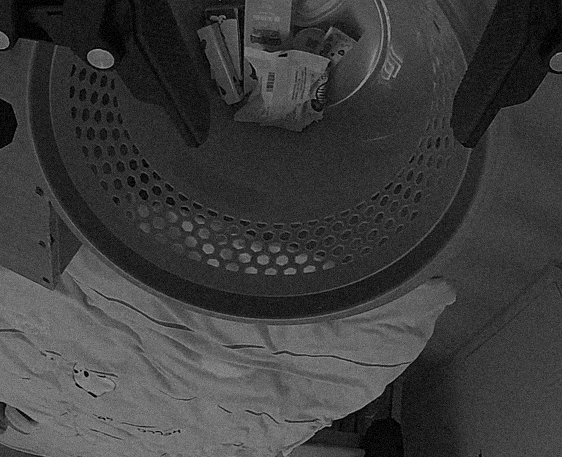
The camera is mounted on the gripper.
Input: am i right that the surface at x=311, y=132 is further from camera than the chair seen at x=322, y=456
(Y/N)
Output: N
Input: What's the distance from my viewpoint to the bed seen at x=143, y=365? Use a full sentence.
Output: From the look of it, the bed seen at x=143, y=365 is 54.8 centimetres from the camera.
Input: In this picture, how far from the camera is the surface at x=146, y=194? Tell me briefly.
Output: The surface at x=146, y=194 sits 28.7 centimetres from the camera.
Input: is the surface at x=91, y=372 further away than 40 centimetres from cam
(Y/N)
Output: Y
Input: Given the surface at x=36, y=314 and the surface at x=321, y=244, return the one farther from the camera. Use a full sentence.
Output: Between the surface at x=36, y=314 and the surface at x=321, y=244, the more distant from the lens is the surface at x=36, y=314.
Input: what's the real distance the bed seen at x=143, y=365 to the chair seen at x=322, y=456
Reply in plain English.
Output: Straight-line distance, the bed seen at x=143, y=365 to the chair seen at x=322, y=456: 78.4 centimetres.
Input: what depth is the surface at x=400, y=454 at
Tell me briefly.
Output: The surface at x=400, y=454 is at a depth of 106.5 centimetres.
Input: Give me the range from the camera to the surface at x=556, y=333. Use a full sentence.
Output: Relative to the camera, the surface at x=556, y=333 sits at a depth of 95.1 centimetres.
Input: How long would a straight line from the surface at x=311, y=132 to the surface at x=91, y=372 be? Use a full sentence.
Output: From the surface at x=311, y=132 to the surface at x=91, y=372 it is 54.1 centimetres.
